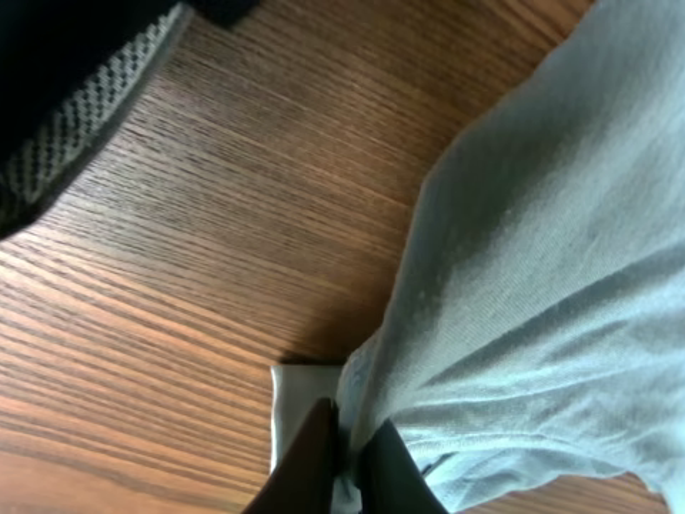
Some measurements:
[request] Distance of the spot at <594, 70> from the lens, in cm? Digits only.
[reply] 12.1
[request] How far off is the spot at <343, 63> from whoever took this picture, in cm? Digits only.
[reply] 11.7
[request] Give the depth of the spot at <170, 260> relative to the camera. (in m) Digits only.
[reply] 0.147
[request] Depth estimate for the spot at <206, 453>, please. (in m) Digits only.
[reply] 0.205
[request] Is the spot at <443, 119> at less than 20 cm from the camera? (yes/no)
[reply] yes
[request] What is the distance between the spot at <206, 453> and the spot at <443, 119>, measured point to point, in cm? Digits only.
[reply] 17.1
